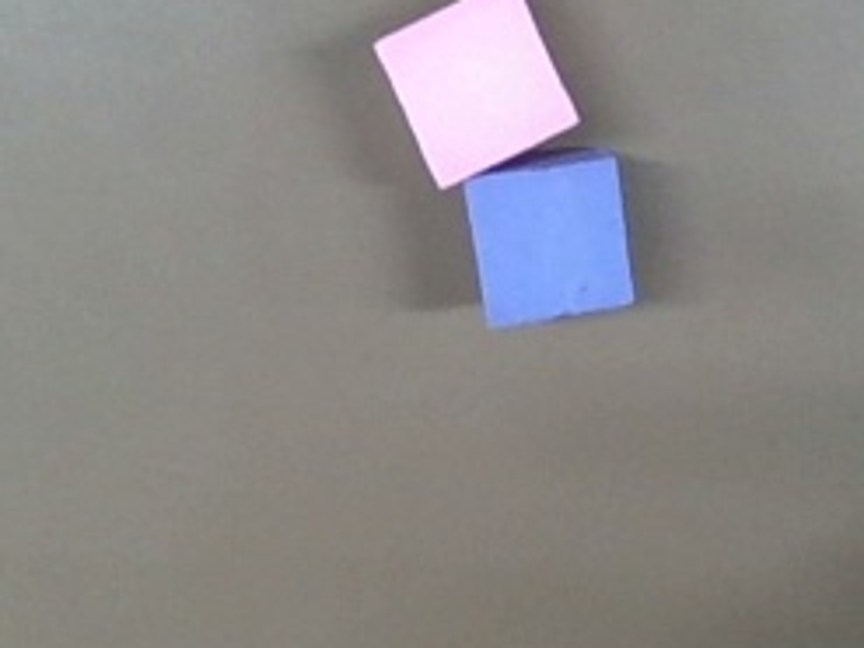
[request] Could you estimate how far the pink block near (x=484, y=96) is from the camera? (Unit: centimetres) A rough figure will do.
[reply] Roughly 52 centimetres from the viewpoint.
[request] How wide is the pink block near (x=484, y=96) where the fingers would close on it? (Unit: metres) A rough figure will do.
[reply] 0.06 metres wide.
